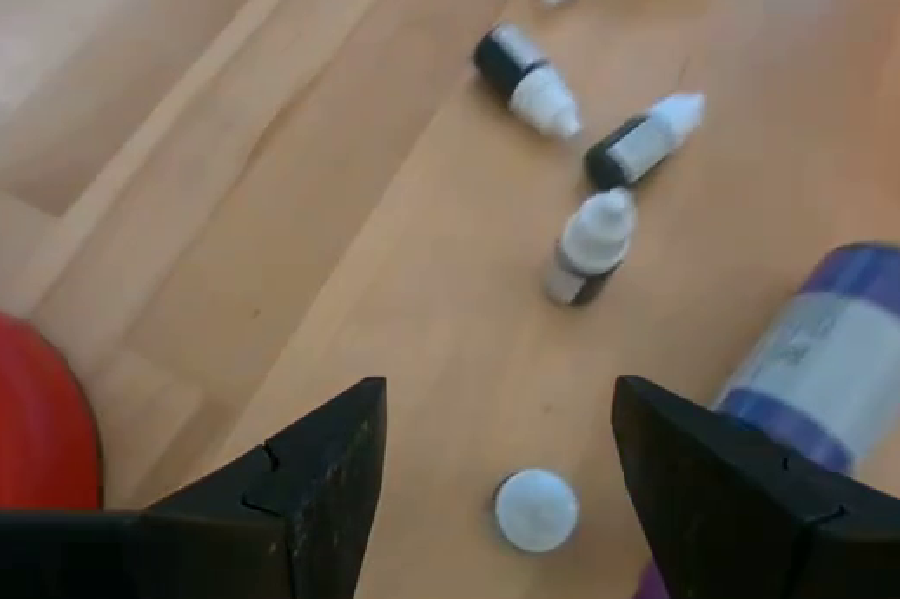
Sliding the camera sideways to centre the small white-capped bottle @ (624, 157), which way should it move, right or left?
right
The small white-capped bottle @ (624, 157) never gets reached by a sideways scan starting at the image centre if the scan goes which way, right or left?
left
